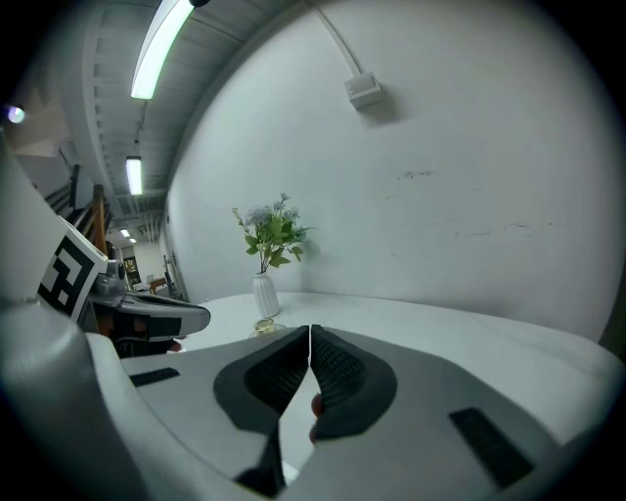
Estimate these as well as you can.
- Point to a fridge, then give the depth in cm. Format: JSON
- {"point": null, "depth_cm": null}
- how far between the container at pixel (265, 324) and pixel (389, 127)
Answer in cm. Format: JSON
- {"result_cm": 48.7}
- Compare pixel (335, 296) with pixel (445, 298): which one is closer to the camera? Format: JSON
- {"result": "pixel (445, 298)"}
